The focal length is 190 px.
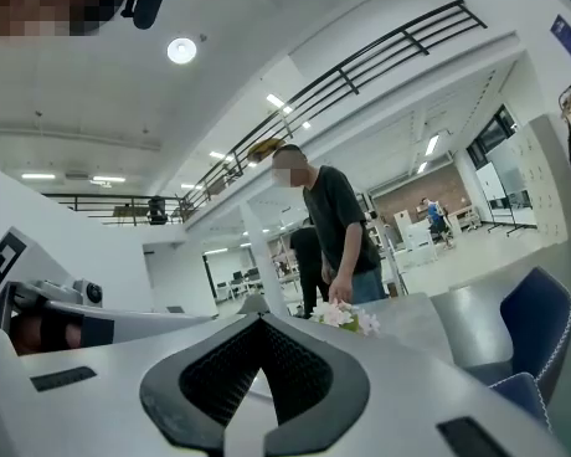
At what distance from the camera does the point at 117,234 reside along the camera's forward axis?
2289 millimetres

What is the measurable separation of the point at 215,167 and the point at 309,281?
12.005 ft

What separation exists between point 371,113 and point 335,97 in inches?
32.48

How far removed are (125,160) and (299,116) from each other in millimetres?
6256

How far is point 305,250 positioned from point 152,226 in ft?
13.62

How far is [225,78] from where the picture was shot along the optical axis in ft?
11.54

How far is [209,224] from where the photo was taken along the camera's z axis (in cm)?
451.0

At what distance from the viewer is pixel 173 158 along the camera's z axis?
212.54 inches

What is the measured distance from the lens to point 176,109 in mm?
4437

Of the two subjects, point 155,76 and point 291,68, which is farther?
point 291,68

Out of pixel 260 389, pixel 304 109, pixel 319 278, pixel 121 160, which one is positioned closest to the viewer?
pixel 260 389

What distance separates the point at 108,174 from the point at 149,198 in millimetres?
2912

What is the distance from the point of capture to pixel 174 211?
17.479 feet

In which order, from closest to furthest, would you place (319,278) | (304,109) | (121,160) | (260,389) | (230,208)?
(260,389) → (319,278) → (304,109) → (230,208) → (121,160)

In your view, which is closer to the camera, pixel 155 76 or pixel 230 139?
pixel 155 76

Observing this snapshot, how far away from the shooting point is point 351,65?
250.4 centimetres

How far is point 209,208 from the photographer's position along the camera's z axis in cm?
421.3

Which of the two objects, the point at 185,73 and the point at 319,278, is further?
the point at 185,73

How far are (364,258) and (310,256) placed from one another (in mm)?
1378

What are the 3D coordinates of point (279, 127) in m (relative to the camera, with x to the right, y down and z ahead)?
(-0.078, -2.084, 3.595)

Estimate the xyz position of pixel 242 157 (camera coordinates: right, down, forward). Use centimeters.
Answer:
(-98.1, -168.3, 415.6)

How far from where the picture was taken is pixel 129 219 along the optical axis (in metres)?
4.02

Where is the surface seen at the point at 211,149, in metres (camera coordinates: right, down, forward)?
(-2.679, -2.936, 6.269)
